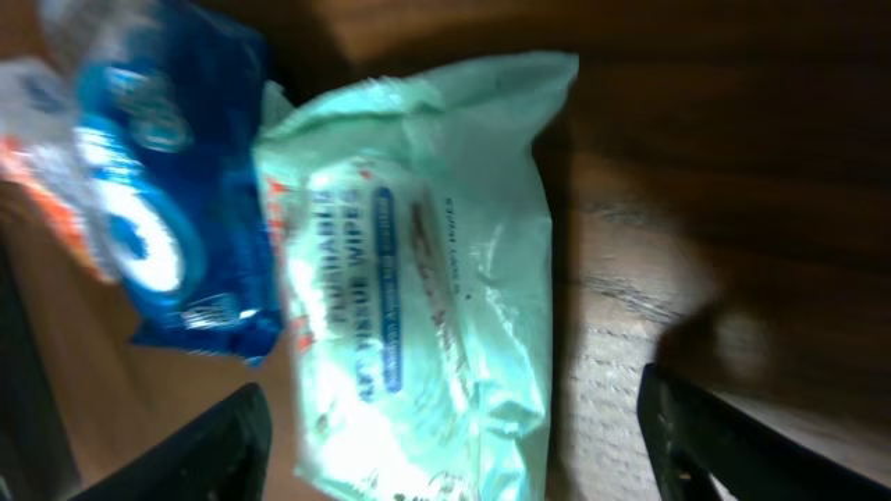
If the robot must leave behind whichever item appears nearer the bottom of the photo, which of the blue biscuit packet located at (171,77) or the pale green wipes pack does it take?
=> the blue biscuit packet
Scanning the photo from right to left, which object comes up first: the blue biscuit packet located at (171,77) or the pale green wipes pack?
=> the pale green wipes pack
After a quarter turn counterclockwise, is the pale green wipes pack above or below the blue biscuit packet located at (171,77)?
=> above
